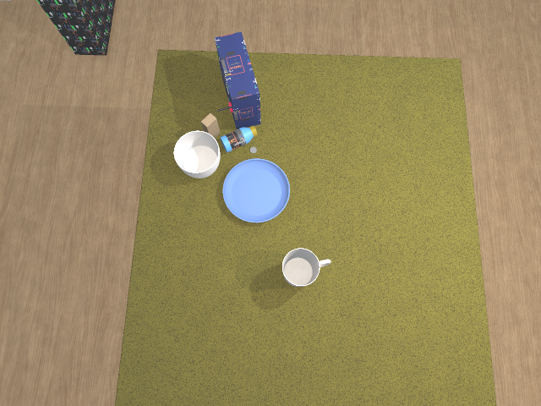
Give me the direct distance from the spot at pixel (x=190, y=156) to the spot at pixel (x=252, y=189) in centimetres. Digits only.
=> 20
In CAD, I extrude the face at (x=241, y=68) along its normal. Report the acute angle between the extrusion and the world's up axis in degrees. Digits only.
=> 0
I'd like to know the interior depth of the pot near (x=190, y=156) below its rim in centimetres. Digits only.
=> 7
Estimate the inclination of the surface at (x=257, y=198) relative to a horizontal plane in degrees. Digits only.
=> 0
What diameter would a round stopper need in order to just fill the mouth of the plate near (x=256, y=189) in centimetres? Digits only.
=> 17
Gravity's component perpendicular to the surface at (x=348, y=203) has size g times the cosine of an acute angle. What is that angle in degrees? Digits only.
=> 0
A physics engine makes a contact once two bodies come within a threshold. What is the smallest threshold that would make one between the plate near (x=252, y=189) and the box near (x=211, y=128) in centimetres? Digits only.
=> 11
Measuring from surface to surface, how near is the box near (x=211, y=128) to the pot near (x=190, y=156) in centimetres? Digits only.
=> 1
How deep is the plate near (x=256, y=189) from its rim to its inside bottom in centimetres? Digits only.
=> 2
